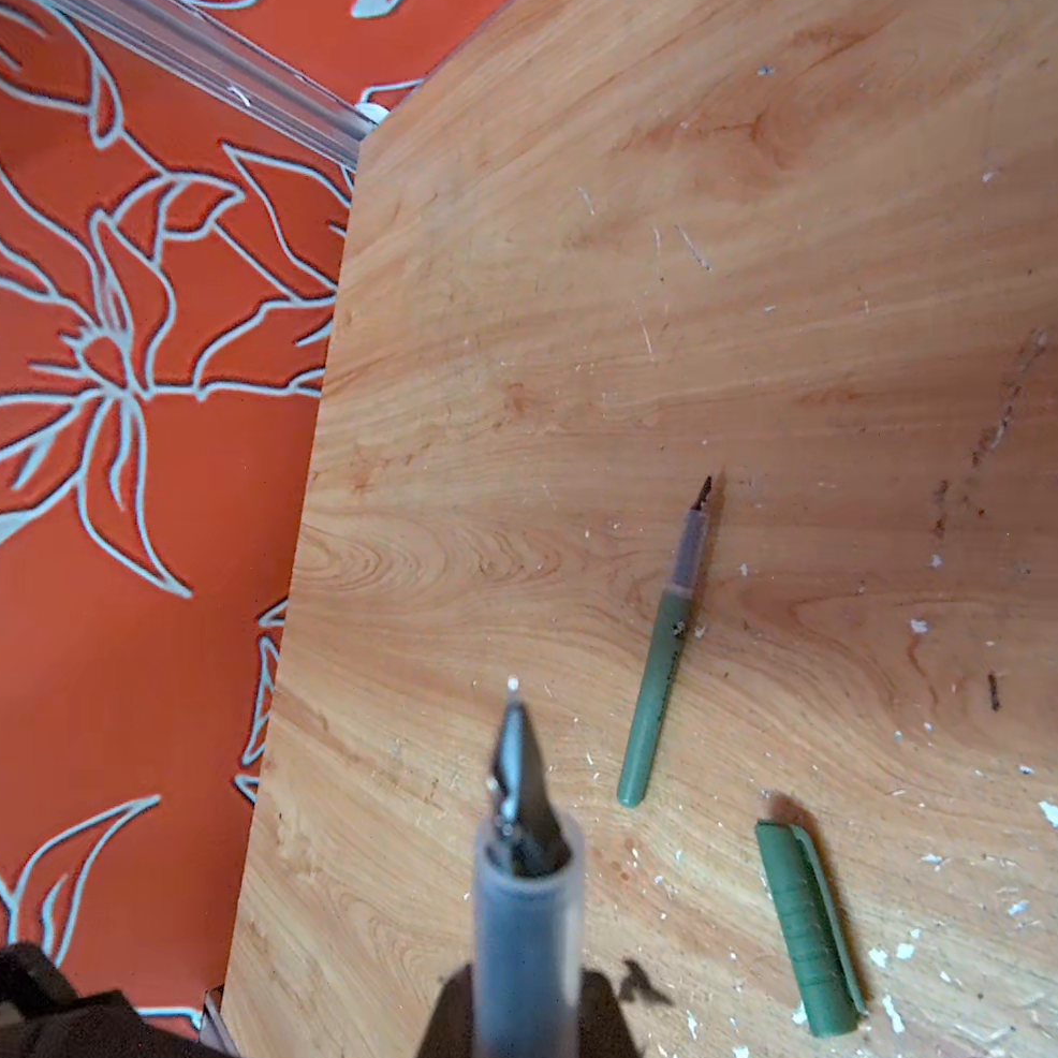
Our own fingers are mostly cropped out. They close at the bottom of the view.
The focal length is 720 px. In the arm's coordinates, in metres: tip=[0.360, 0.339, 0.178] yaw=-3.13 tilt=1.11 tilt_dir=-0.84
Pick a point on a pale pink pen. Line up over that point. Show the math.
Pale pink pen: at (526, 954)
Spot straight below the gripper: (1007, 909)
Gap right in the picture ~ 0.025 m, ignoring height (the point only appears left of the landing spot because of the viewpoint)
Gap up in the picture ~ 0.012 m, ignoring height (the point only appears below the landing spot because of the viewpoint)
Picture right, in the arm's axes = (cos(yaw), sin(yaw)) = (cos(-3.13), sin(-3.13)) = (-1.000, -0.012)
Picture up, in the arm's axes = (-sin(yaw), cos(yaw)) = (0.012, -1.000)
Move = gap right * picture right + gap up * picture up = 0.025 * (-1.000, -0.012) + 0.012 * (0.012, -1.000) = (-0.025, -0.012) m
New position = tip + move = (0.360, 0.339) + (-0.025, -0.012) = (0.335, 0.327) m
Distance to move = sqrt((-0.025)**2 + (-0.012)**2) = 0.028 m
Lined up to begin with (within 0.02 m)? 0.028 >= 0.02, so no
